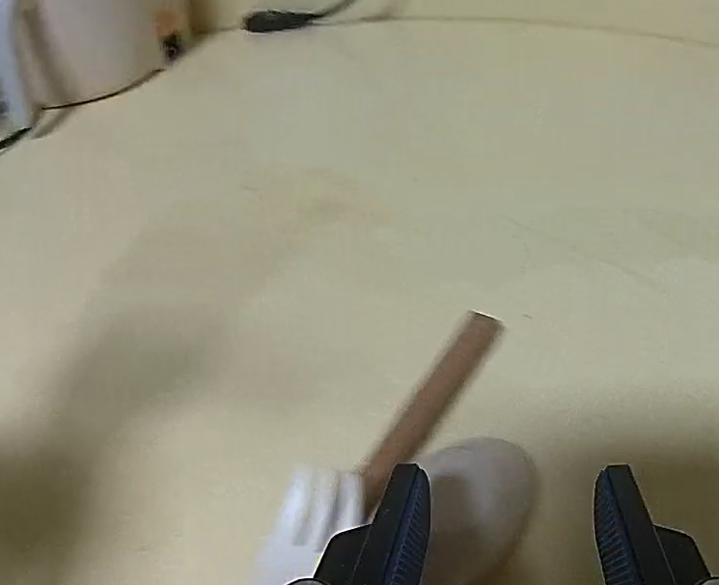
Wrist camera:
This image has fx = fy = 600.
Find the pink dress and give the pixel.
There isn't a pink dress in this view.
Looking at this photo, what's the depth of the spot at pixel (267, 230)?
roughly 26.1 cm
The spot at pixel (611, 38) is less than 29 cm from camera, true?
no
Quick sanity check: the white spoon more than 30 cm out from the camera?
no
